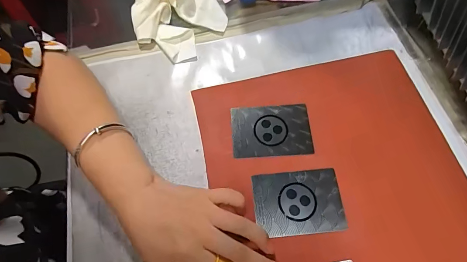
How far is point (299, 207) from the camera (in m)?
0.277
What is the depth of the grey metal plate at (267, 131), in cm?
31.5
